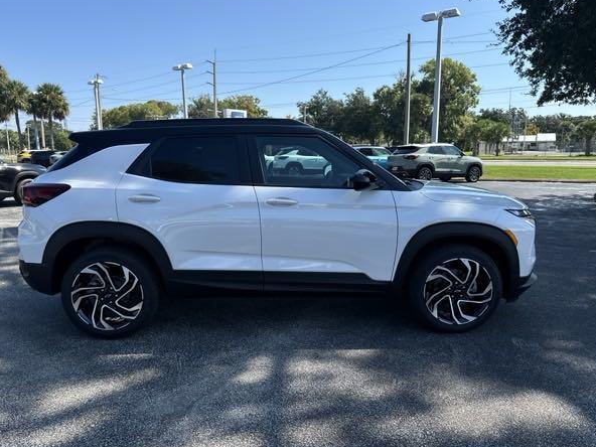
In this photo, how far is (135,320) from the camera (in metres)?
3.76

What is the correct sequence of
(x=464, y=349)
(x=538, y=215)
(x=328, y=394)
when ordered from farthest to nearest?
1. (x=538, y=215)
2. (x=464, y=349)
3. (x=328, y=394)

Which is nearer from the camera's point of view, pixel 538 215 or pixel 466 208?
pixel 466 208

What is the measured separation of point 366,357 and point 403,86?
52.7 m

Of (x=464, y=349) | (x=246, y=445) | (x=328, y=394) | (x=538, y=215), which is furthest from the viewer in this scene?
(x=538, y=215)

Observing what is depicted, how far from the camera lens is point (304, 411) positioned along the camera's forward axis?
279 centimetres

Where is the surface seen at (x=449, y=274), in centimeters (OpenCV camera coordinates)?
(126, 42, 381)

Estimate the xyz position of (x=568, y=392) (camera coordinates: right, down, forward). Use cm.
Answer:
(178, 111, 302)

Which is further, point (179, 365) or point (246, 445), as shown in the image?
point (179, 365)

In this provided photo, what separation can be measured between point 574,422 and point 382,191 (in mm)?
1997

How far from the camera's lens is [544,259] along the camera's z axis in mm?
6556

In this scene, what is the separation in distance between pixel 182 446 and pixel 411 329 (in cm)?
228

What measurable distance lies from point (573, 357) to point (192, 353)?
116 inches

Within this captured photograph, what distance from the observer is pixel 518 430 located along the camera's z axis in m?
2.62

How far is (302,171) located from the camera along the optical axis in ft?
12.4

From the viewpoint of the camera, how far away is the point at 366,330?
13.2ft

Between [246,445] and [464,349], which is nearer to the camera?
[246,445]

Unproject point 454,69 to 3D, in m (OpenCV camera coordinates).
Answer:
(17.49, -17.17, 51.24)

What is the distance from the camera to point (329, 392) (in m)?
3.02

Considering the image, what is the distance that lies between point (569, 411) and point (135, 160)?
3548 mm

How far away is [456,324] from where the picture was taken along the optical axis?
12.7 ft

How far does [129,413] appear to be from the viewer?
2.75 metres

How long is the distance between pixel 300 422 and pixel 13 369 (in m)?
2.20
